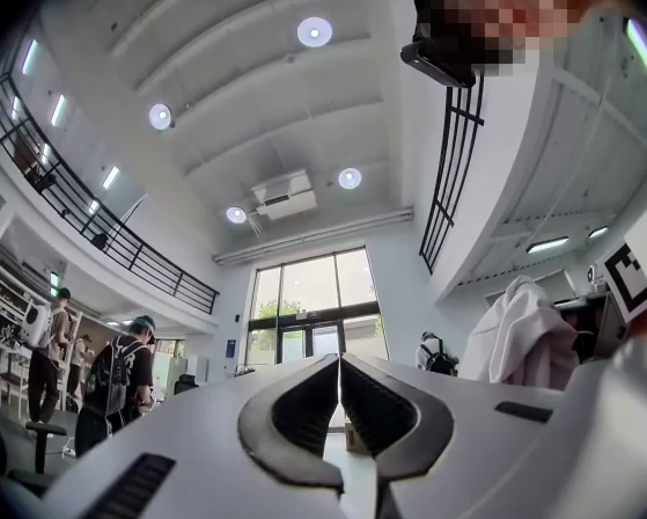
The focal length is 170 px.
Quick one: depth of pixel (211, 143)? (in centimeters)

The camera is 377.6cm from pixel (211, 143).

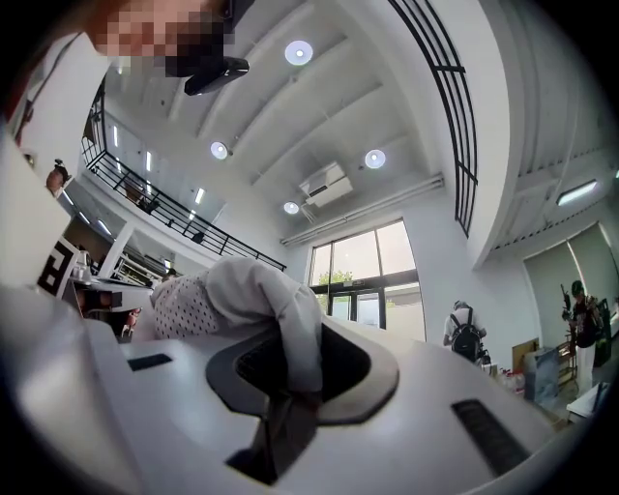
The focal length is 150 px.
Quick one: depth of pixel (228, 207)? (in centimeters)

The camera is 516.6cm from pixel (228, 207).

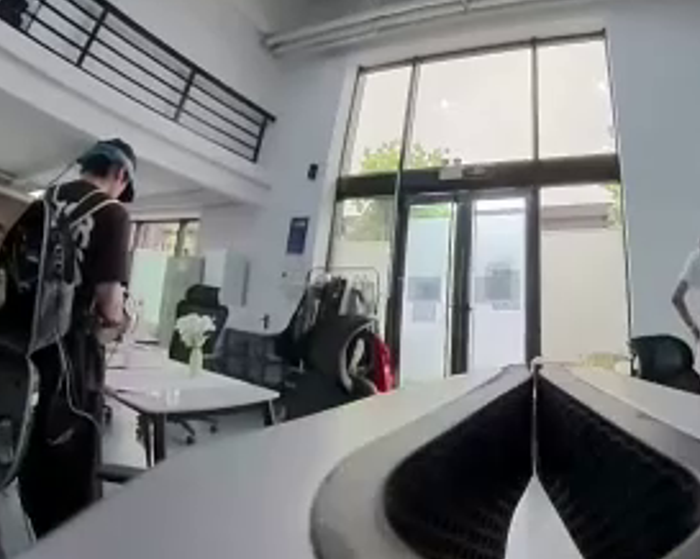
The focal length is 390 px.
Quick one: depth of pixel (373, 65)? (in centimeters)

The camera is 504.8cm from pixel (373, 65).

